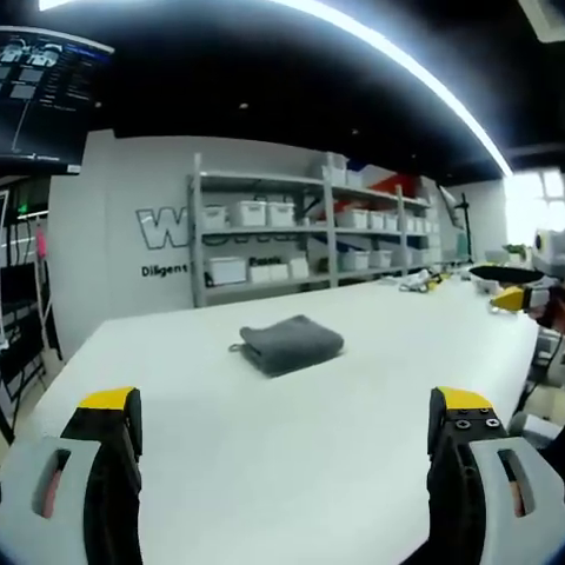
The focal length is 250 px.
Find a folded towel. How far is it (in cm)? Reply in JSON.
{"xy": [286, 345], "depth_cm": 46.7}
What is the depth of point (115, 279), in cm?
224.8
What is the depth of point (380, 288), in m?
1.369
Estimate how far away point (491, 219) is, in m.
4.078
